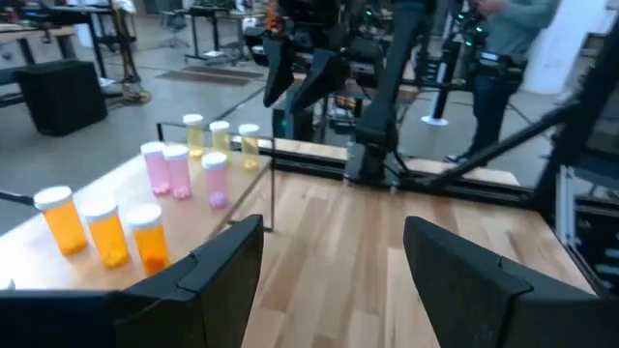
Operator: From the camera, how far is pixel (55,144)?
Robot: about 2.510 metres
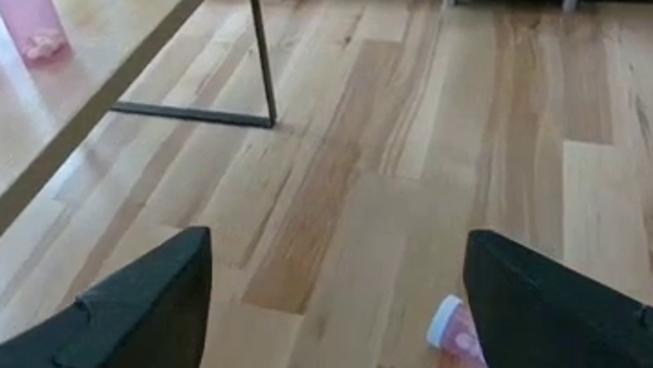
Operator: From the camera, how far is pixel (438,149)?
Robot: about 0.414 metres
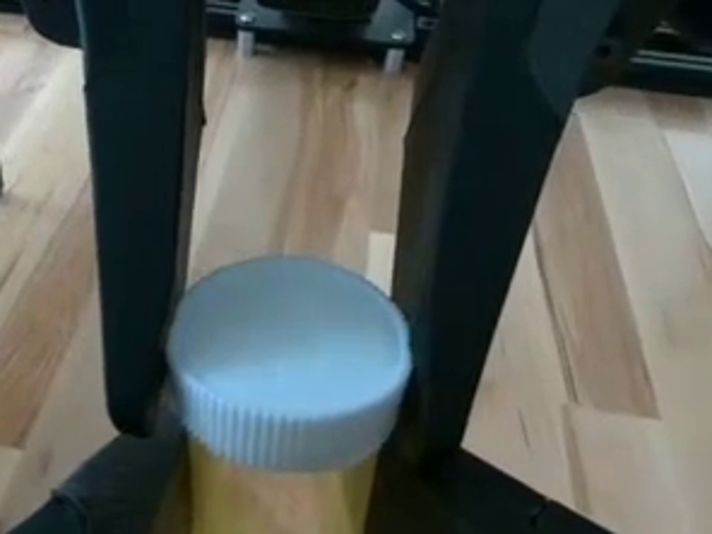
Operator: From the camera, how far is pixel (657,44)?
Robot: about 0.607 metres
